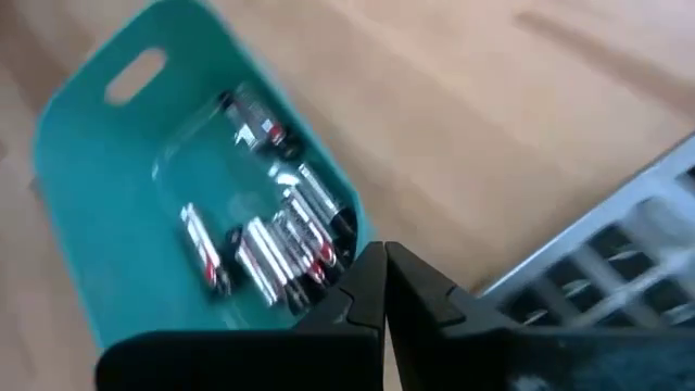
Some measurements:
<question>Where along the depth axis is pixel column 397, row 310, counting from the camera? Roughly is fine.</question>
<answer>Roughly 8cm.</answer>
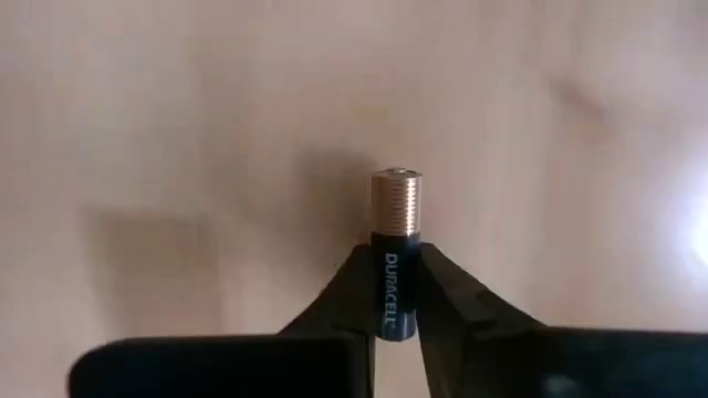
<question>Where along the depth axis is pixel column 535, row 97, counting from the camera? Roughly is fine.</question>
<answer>Roughly 10cm.</answer>
